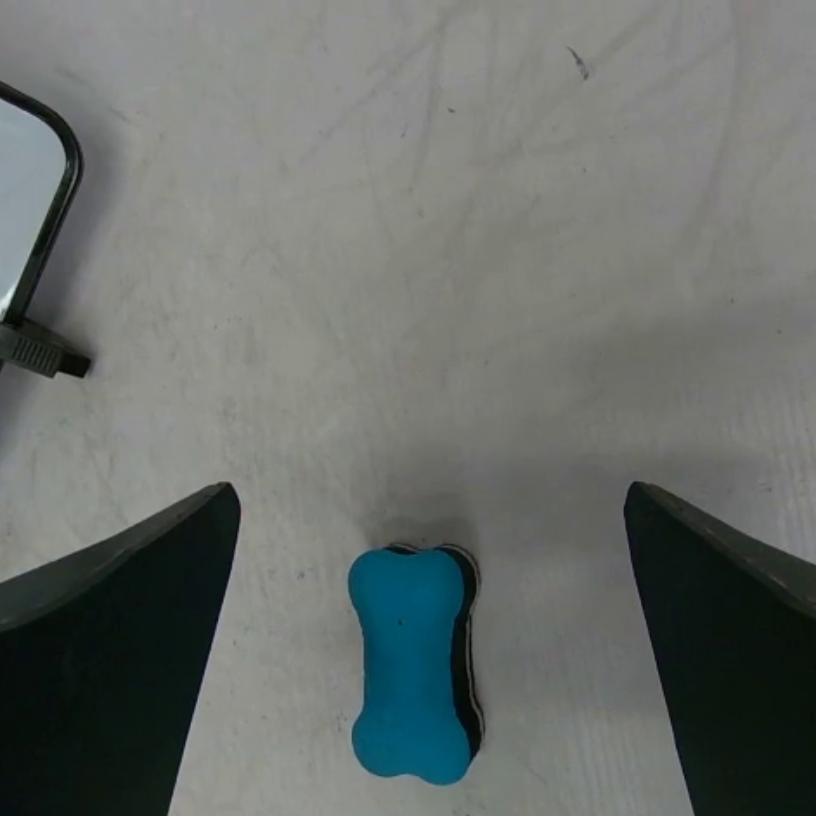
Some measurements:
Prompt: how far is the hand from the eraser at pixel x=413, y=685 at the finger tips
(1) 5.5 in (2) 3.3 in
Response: (2) 3.3 in

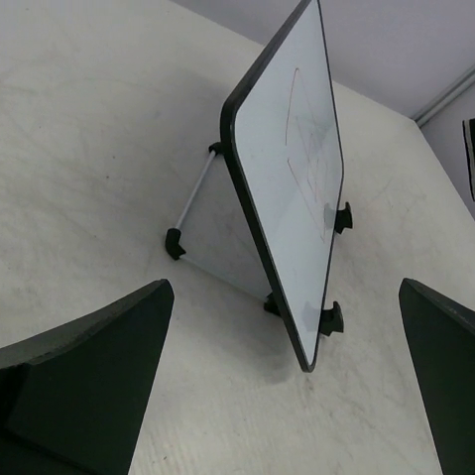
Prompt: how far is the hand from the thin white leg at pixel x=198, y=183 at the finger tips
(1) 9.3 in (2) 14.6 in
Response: (1) 9.3 in

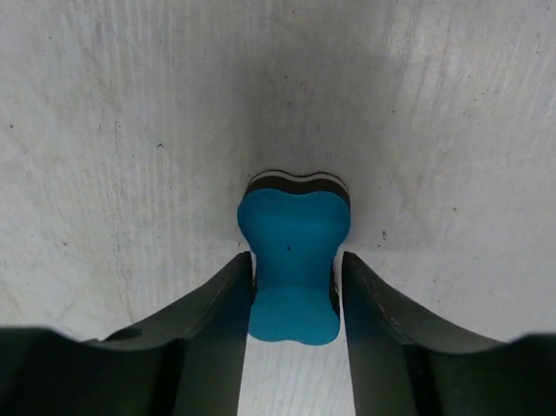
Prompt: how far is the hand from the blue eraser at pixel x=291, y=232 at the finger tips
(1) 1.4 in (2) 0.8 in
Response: (2) 0.8 in

